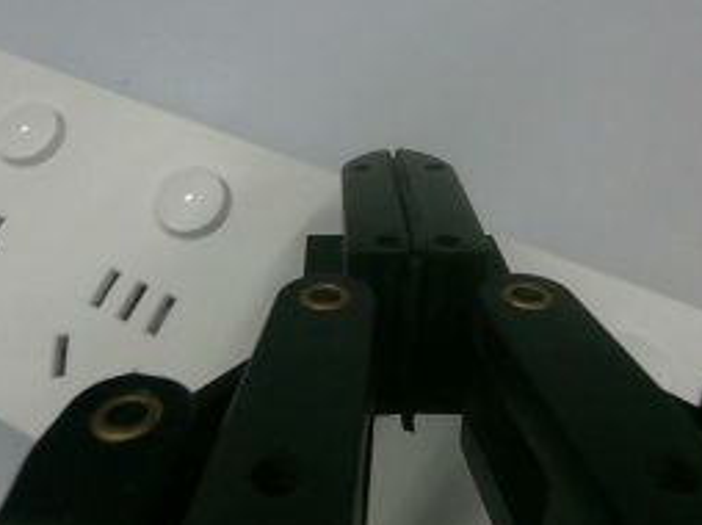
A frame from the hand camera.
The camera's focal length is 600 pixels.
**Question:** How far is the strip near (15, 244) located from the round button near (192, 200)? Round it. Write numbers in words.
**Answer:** four centimetres

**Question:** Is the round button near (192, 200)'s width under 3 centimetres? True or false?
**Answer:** true

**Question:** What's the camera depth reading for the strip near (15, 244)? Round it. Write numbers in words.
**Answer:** twelve centimetres

